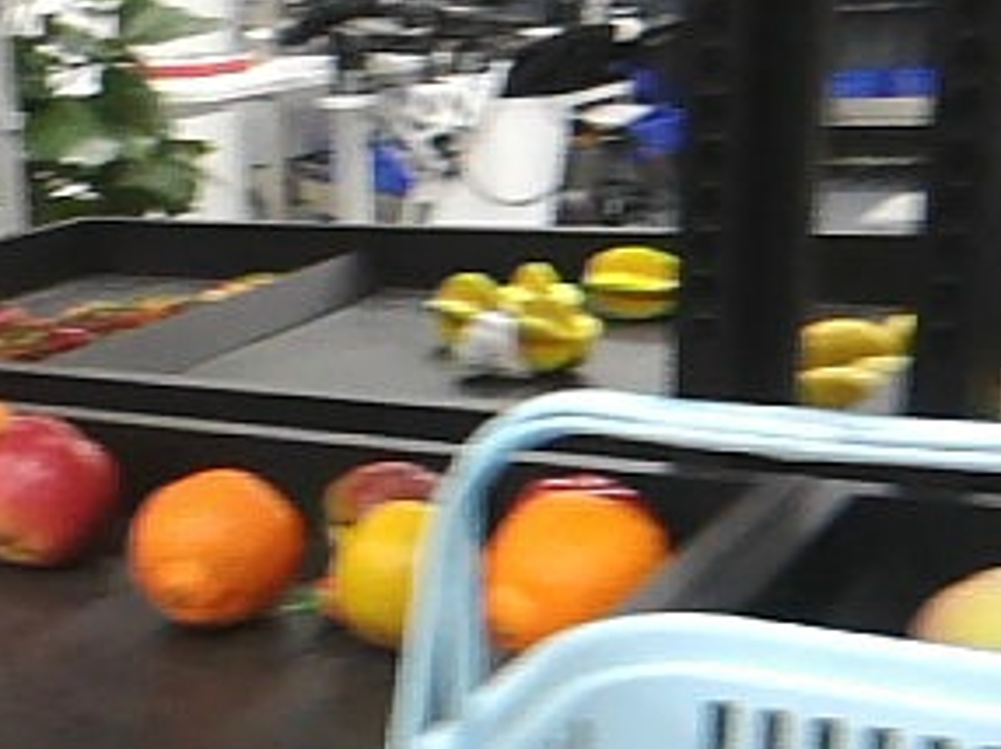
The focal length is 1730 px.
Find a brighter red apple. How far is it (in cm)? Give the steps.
Pixel: (43, 477)
Edges: (7, 562), (74, 428)
Size in the image = √((74 − 7)² + (562 − 428)²) = 150 px
Actual size ≈ 9.6 cm
Distance from the camera = focal length × actual size ÷ size in the image = 1730 × 9.6 ÷ 150 = 110.7 cm
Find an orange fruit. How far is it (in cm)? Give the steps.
Pixel: (215, 537)
Edges: (127, 546), (306, 546)
Size in the image = 306 − 127 = 179 px
Actual size ≈ 10.2 cm
Distance from the camera = focal length × actual size ÷ size in the image = 1730 × 10.2 ÷ 179 = 98.6 cm
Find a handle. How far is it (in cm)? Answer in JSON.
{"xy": [449, 652], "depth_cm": 46.5}
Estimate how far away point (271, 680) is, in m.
0.92
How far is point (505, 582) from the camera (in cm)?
88.8
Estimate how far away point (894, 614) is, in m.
0.92
